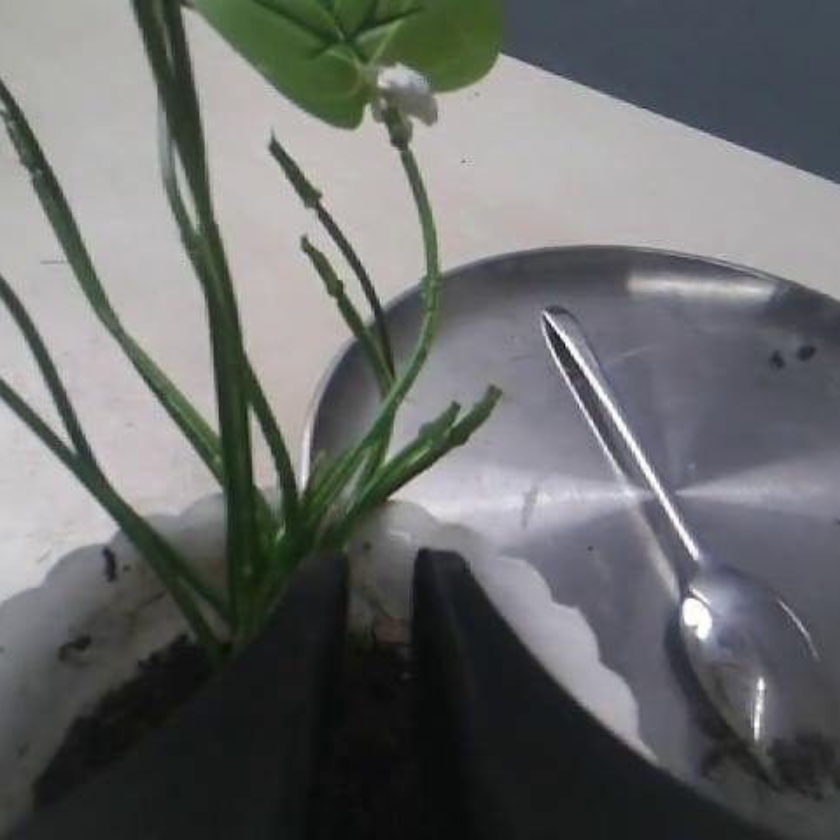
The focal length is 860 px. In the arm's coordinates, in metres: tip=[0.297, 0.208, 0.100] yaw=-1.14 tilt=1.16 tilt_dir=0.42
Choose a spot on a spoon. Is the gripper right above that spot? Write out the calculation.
Spoon: pixel (742, 639)
Going straight down, the gripper lands: below the picture
Error right in the picture ≈ 0.108 m
Error up in the picture ≈ 0.066 m
Picture right, in the arm's axes = (cos(yaw), sin(yaw)) = (cos(-1.14), sin(-1.14)) = (0.418, -0.909)
Picture up, in the arm's axes = (-sin(yaw), cos(yaw)) = (0.909, 0.418)
Move = error right · picture right + error up · picture up = 0.108 · (0.418, -0.909) + 0.066 · (0.909, 0.418) = (0.105, -0.071) m
New position = tip + move = (0.297, 0.208) + (0.105, -0.071) = (0.402, 0.137) m
Length of the move = √(0.105² + (-0.071)²) = 0.127 m
Lined up (within 0.02 m)? 0.127 ≥ 0.02, so no
